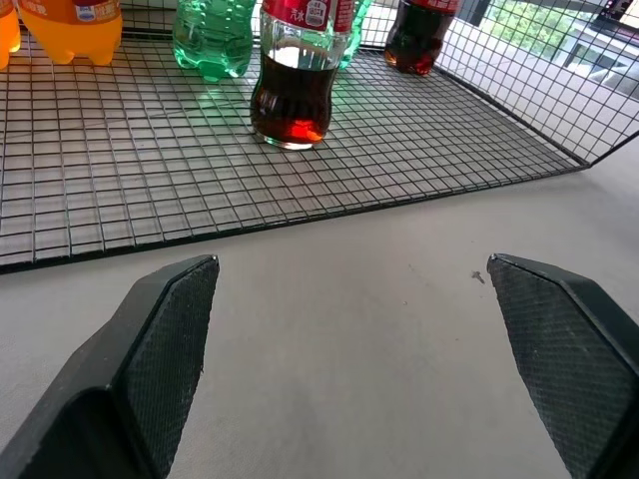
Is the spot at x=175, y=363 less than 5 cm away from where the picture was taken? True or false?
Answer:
False.
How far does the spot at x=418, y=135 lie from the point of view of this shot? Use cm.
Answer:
32.0
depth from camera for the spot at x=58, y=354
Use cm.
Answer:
13.1
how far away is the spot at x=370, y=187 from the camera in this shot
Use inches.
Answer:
9.8
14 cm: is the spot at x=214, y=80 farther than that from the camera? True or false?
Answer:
True.
